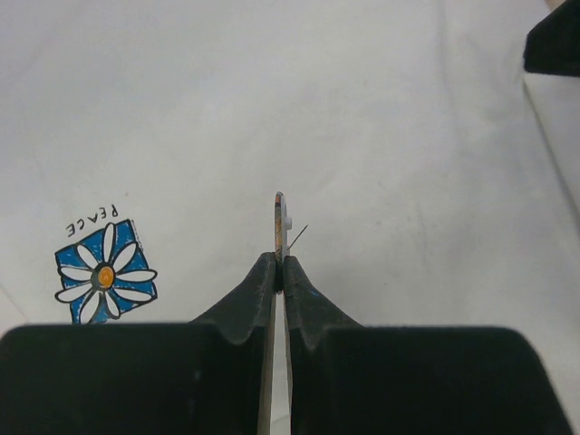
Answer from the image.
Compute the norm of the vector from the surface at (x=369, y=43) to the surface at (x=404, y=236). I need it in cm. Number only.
12.9

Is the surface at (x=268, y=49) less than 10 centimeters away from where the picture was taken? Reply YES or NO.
NO

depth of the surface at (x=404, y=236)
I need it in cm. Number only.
23.1

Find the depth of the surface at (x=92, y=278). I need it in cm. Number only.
28.3

